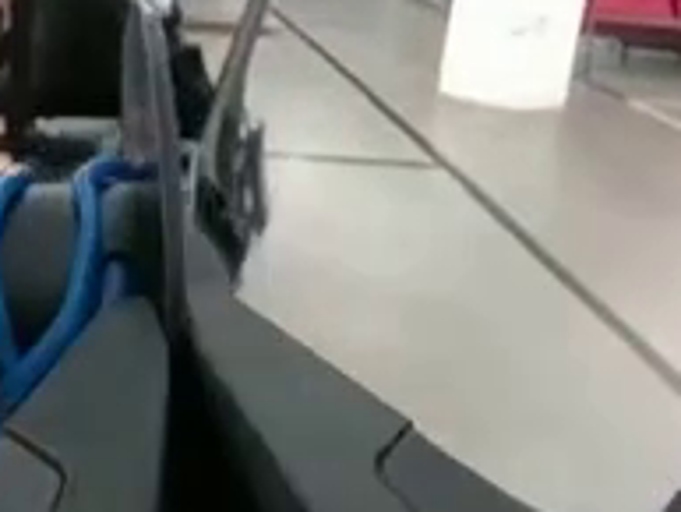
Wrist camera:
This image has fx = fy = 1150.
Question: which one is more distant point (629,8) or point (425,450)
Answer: point (629,8)

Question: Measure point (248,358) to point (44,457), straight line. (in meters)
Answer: 0.02 metres

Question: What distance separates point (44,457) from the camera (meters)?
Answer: 0.07 metres

